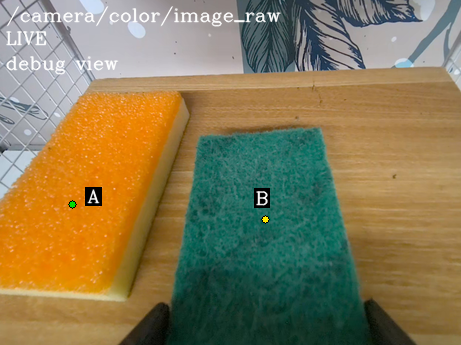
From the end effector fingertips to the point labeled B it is 3.2 cm.
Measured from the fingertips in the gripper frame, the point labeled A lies 9.0 cm left, 2.1 cm up and 3.7 cm forward.
